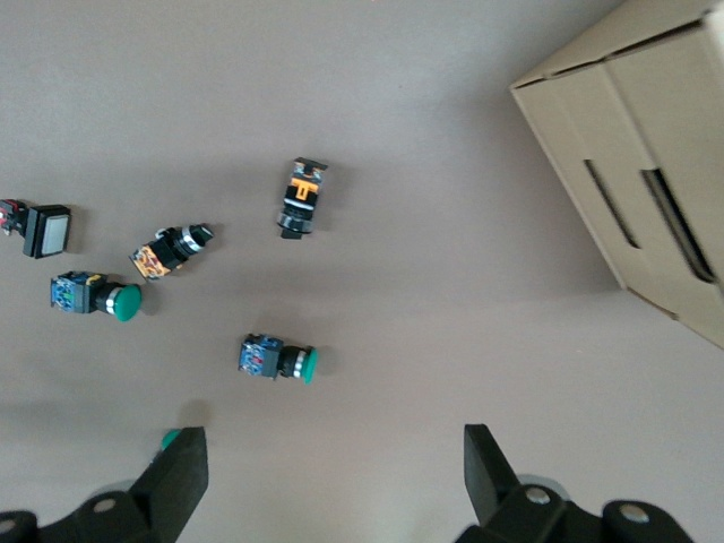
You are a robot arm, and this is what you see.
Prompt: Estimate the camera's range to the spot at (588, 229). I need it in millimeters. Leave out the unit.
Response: 440

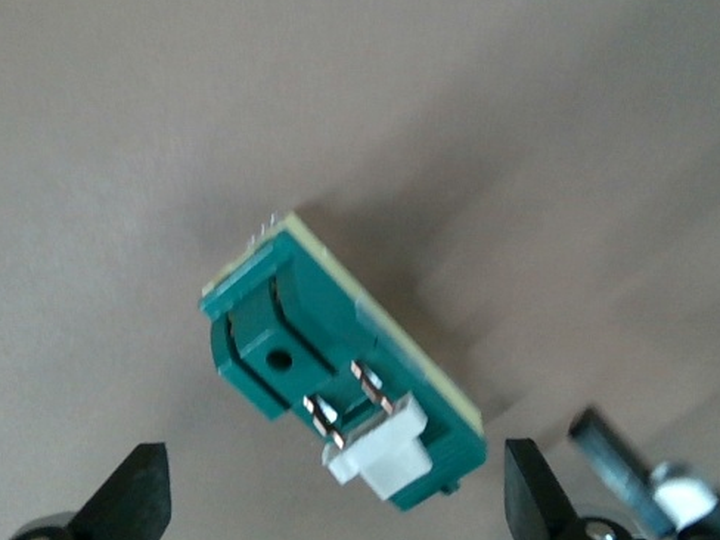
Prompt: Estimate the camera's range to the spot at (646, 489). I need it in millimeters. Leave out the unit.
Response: 197

